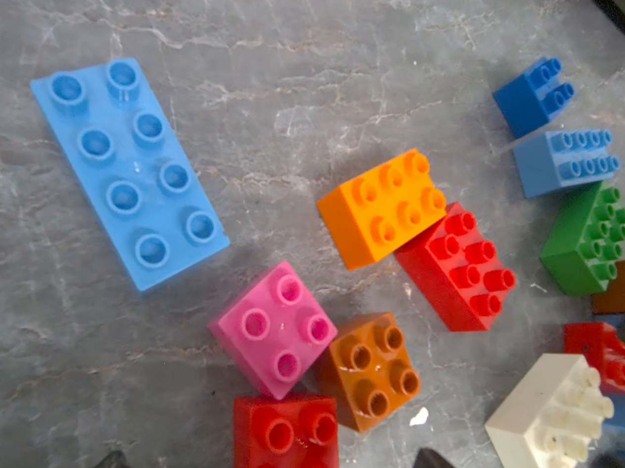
Which side of the red square brick at pixel column 286, row 455, right or left, should a spoon go if it must sit between the red square brick at pixel column 286, row 455 and the long light-blue brick at pixel column 128, row 175 in the picture? left
If a tape measure were stretched from the pink brick at pixel column 273, row 329 to the long light-blue brick at pixel column 128, row 175, which way would it unroll in the image, right or left? left
A person stands across from the camera looking straight at it. To that person, is the orange brick at pixel column 383, row 209 on the left or right side of the pink brick at pixel column 273, row 329? left
Scanning the image left to right, which of the red square brick at pixel column 286, row 455 or the orange brick at pixel column 383, row 209 would the arm reach last? the orange brick
If this picture were rotated 90 degrees clockwise, which of the long light-blue brick at pixel column 128, row 175 or the red square brick at pixel column 286, row 455 would be further left? the red square brick
